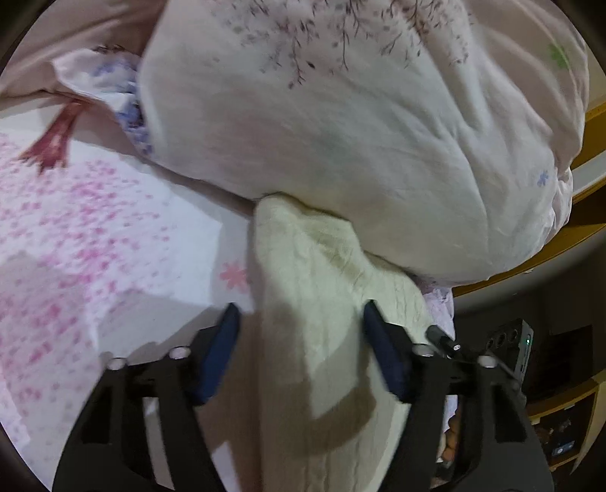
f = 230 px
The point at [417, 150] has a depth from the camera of 93 millimetres.
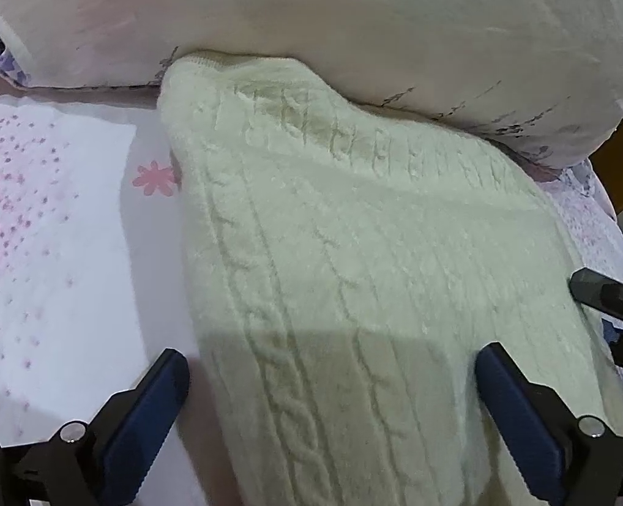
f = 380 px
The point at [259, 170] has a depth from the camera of 124 millimetres.
